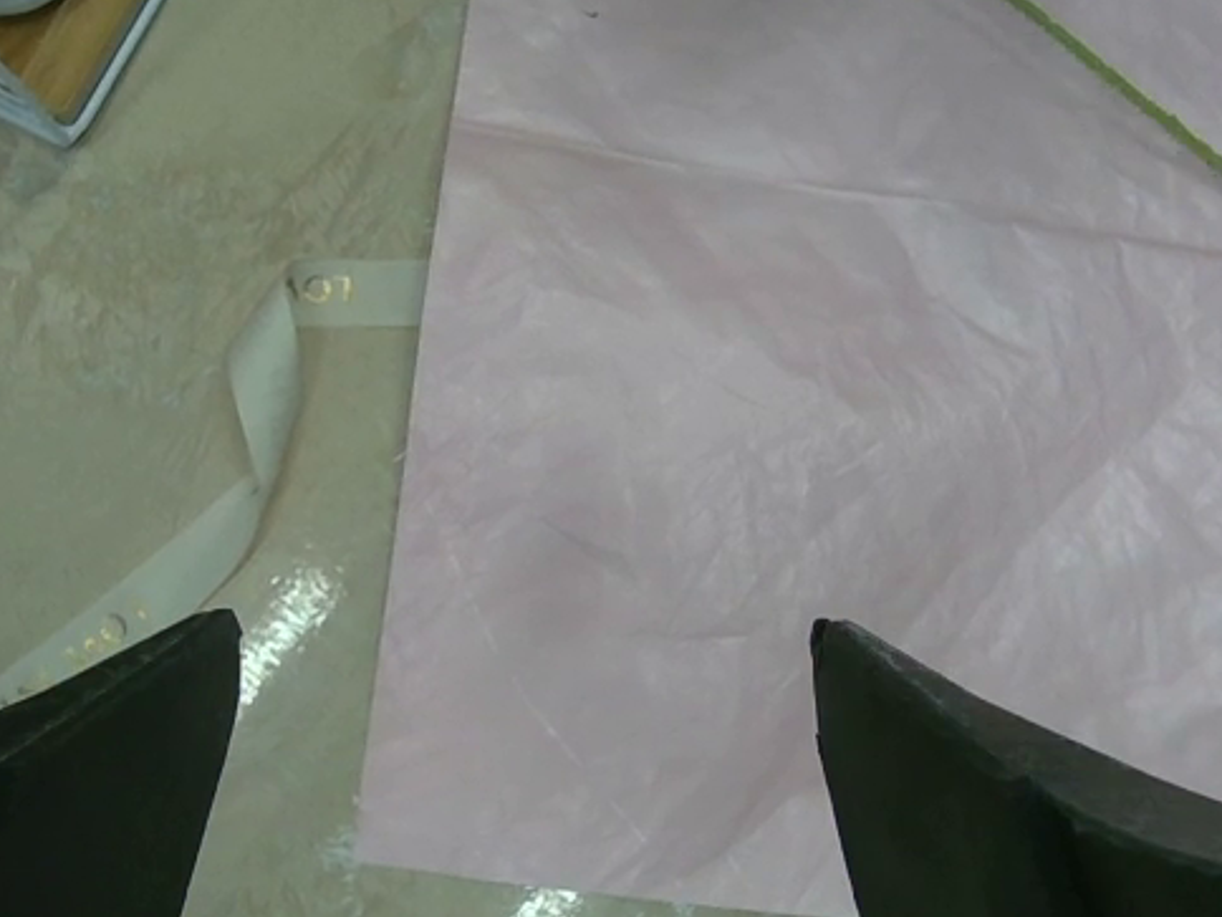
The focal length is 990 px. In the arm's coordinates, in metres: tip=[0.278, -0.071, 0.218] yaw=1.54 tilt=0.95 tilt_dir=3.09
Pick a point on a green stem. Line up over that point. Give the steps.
Green stem: at (1175, 127)
Spot straight below the gripper: (525, 605)
Gap right in the picture ≈ 0.255 m
Gap up in the picture ≈ 0.187 m
Picture right, in the arm's axes = (cos(yaw), sin(yaw)) = (cos(1.54), sin(1.54)) = (0.031, 1.000)
Picture up, in the arm's axes = (-sin(yaw), cos(yaw)) = (-1.000, 0.031)
Move = gap right × picture right + gap up × picture up = 0.255 × (0.031, 1.000) + 0.187 × (-1.000, 0.031) = (-0.179, 0.261) m
Target = tip + move = (0.278, -0.071) + (-0.179, 0.261) = (0.099, 0.190) m
Length of the move = √((-0.179)² + 0.261²) = 0.316 m
Lined up before moving (within 0.02 m)? 0.316 ≥ 0.02, so no
